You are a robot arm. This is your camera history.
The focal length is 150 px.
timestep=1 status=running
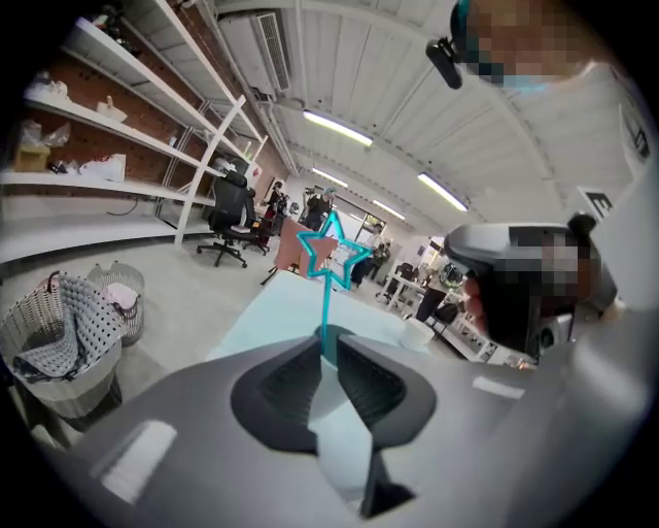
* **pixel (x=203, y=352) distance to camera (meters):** 0.69
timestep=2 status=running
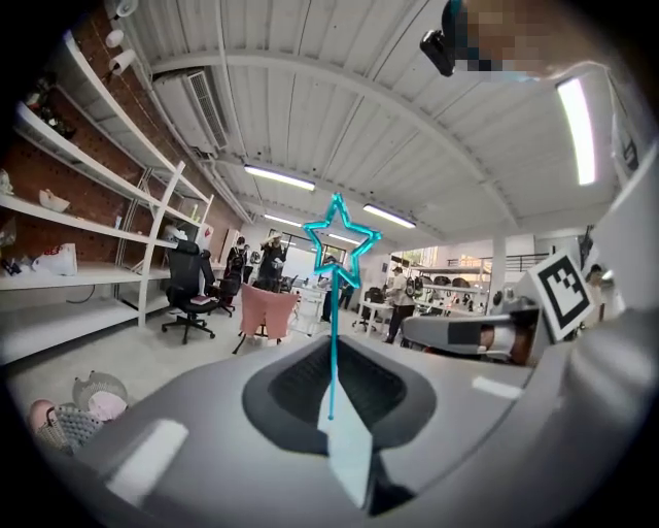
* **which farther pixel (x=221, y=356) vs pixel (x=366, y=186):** pixel (x=366, y=186)
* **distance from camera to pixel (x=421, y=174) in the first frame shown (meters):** 2.19
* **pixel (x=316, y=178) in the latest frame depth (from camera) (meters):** 2.71
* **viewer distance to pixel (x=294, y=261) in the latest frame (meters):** 4.87
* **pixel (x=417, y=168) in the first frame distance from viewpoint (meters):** 2.41
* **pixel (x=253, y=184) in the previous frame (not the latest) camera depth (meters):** 2.66
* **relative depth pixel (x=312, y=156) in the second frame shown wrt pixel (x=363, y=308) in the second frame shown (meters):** -1.81
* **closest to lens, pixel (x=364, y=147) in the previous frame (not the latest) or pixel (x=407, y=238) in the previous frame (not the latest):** pixel (x=364, y=147) in the previous frame (not the latest)
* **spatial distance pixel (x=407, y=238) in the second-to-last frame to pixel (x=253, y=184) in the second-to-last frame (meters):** 4.64
